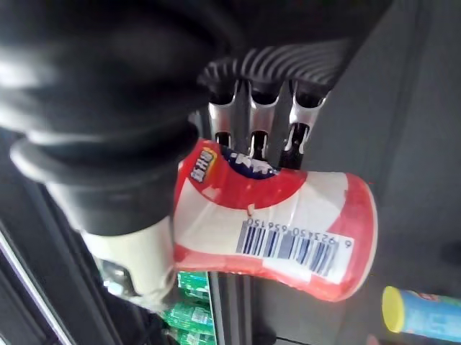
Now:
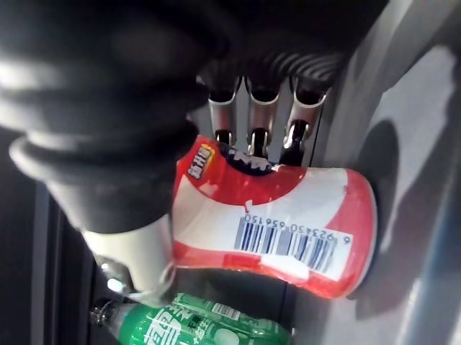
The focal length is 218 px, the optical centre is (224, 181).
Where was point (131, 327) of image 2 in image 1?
hidden
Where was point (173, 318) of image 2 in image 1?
hidden
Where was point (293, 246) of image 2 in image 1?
moved
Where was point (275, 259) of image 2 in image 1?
moved
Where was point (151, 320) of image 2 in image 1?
hidden
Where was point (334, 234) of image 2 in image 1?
moved
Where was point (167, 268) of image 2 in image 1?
on the gripper
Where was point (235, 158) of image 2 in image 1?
on the gripper
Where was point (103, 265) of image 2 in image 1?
on the gripper
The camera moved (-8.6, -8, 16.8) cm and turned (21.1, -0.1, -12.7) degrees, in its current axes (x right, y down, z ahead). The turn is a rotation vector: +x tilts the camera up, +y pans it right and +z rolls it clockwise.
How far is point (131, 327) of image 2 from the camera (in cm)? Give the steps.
Match in image 1: hidden, so can't triangulate
Depth by eye ≈ 20.6 cm
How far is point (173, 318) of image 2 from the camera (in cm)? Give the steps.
Match in image 1: hidden, so can't triangulate
Depth by eye ≈ 21.1 cm
